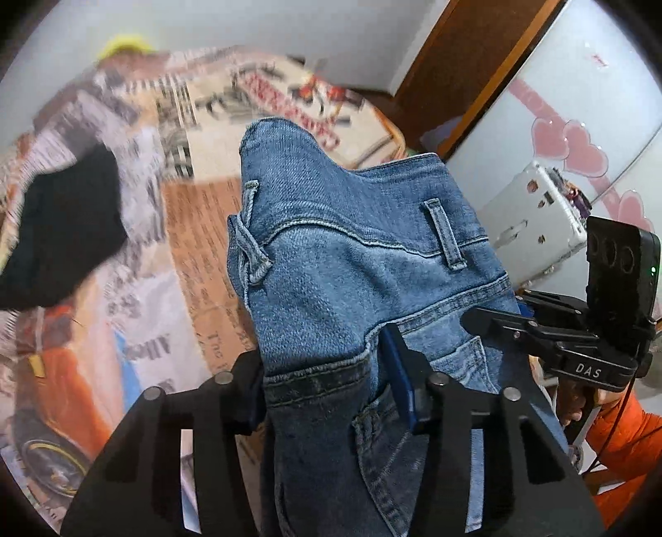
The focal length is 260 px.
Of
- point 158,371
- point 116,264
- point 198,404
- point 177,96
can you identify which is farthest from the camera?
point 177,96

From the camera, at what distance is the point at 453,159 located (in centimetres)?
123.6

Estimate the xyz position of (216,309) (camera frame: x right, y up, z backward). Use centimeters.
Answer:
(-9.6, -3.5, -19.4)

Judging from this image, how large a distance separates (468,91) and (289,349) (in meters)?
2.06

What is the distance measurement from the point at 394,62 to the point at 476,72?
0.74 m

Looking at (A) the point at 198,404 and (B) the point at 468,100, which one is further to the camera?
(B) the point at 468,100

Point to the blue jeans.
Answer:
(352, 256)

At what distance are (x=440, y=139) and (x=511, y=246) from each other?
97.5 centimetres

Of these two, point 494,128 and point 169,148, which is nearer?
point 169,148

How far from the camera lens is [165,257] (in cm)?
19.4

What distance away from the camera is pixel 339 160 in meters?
0.38

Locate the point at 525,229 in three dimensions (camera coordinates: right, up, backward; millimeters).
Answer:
(735, 144, -758)

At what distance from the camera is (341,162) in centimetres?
38.2

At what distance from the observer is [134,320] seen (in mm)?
164

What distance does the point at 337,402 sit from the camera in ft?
0.28

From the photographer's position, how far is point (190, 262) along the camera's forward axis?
0.667ft

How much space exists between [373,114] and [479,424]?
51.7 cm

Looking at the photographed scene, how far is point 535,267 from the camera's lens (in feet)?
2.45
